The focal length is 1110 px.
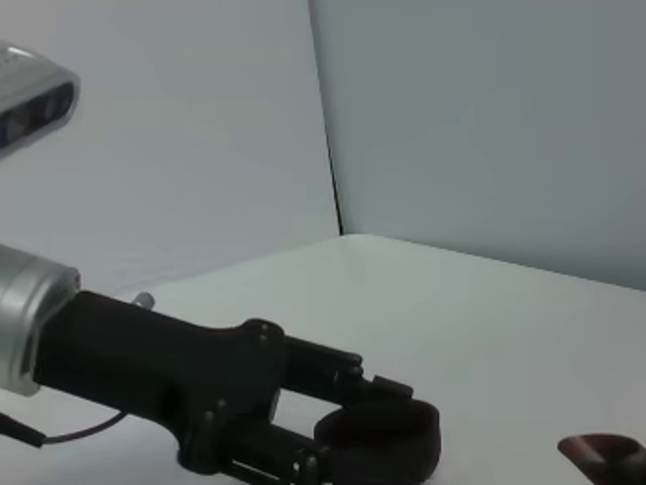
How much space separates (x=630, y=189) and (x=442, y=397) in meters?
0.219

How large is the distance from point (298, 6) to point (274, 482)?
566mm

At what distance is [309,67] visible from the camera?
92.1 centimetres

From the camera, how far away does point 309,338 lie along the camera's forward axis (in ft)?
2.268

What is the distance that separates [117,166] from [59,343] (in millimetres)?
429

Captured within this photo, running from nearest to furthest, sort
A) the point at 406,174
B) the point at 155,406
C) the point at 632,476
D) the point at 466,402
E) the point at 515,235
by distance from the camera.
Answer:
the point at 632,476 → the point at 155,406 → the point at 466,402 → the point at 515,235 → the point at 406,174

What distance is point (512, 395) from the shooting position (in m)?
0.557

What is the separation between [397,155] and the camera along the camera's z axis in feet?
2.878

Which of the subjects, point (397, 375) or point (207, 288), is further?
point (207, 288)

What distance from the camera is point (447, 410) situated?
1.801ft

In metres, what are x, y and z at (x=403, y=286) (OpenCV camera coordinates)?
(0.056, 0.031, 0.776)

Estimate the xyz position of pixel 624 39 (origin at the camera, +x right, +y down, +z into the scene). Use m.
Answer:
(0.181, -0.122, 0.675)

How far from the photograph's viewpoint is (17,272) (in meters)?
0.436

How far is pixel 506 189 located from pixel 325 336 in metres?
0.188

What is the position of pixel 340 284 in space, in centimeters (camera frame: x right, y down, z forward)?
(1.3, 3.1, 80.3)

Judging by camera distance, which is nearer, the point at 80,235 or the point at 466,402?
the point at 466,402

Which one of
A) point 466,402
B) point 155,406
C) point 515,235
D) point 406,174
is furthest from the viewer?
point 406,174

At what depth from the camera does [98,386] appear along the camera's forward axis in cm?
43.3

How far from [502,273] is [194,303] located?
222 mm

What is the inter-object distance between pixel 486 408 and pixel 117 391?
0.196 metres

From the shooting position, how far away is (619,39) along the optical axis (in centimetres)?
67.7

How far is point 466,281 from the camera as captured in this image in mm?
769

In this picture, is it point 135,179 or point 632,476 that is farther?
point 135,179
